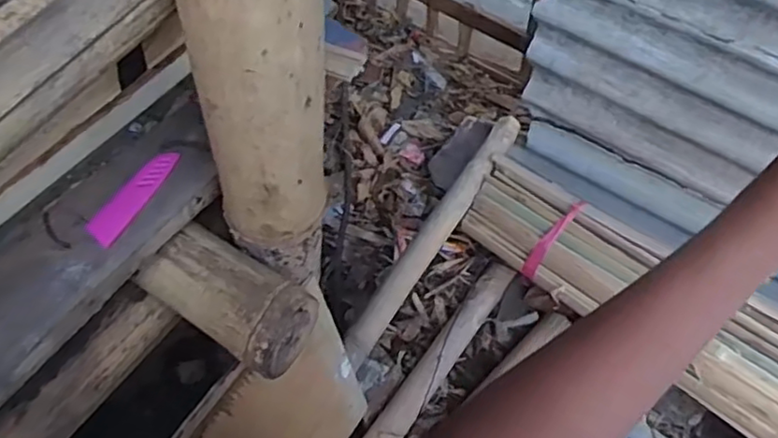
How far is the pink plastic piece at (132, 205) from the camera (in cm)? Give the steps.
Endpoints: (178, 153), (94, 239)
Actual size ~ 9.8 cm
Size in pixels = sqrt((178 - 94)**2 + (239 - 153)**2) = 120 px
Focal length ~ 650 px
Depth = focal length * actual size / size in pixels = 650 * 9.8 / 120 = 53.1 cm
